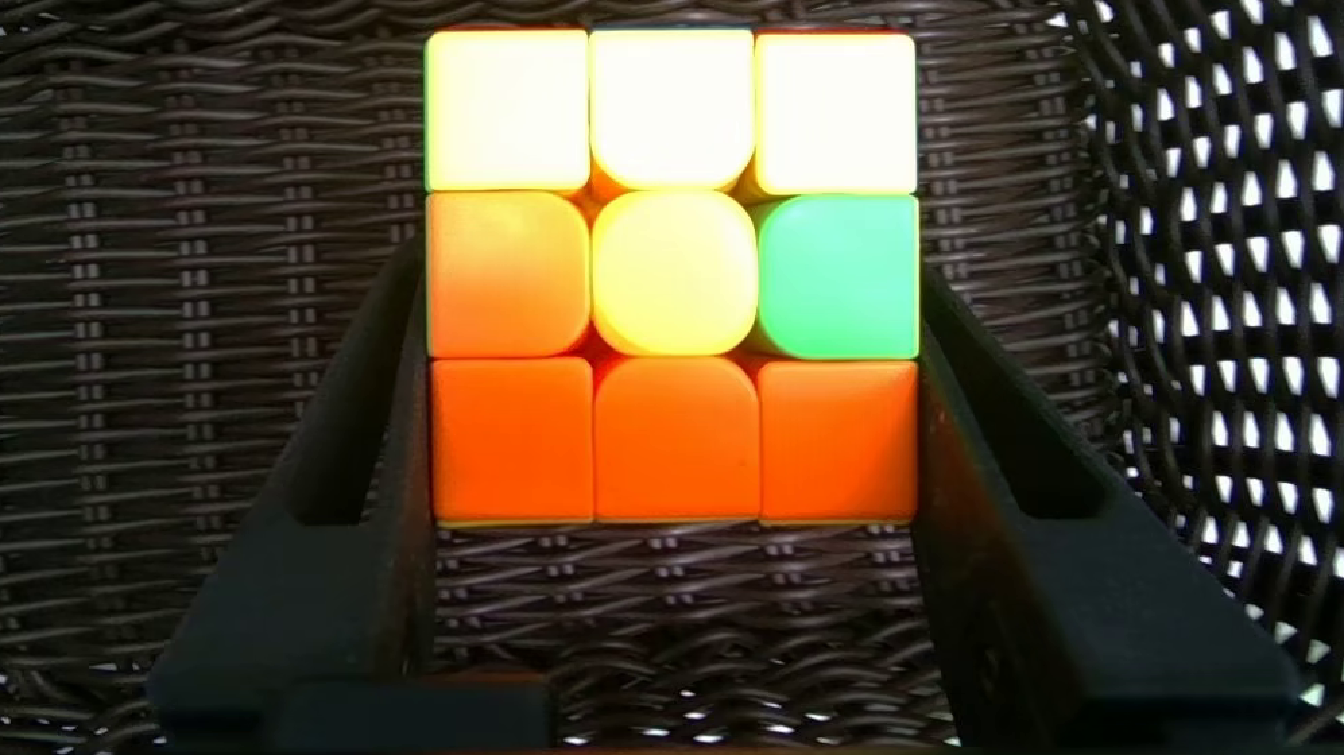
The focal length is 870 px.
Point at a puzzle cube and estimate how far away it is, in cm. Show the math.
Location: (674, 278)
Endpoints: (592, 273), (758, 273)
Apparent size = 758 - 592 = 166 px
Actual size ≈ 2.0 cm
Depth = focal length · actual size / apparent size = 870 · 2.0 / 166 = 10.5 cm
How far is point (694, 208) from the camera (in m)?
0.11
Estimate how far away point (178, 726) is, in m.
0.07
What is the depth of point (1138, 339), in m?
0.18
